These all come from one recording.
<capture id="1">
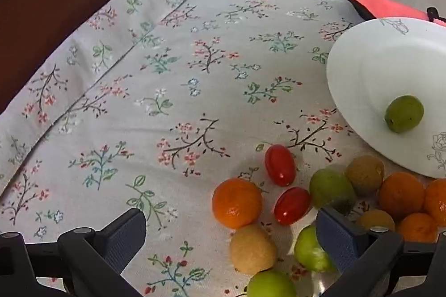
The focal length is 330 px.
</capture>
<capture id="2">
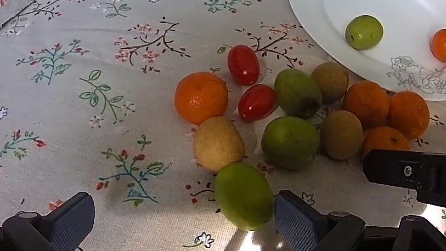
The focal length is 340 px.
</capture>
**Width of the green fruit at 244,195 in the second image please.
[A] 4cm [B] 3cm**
B

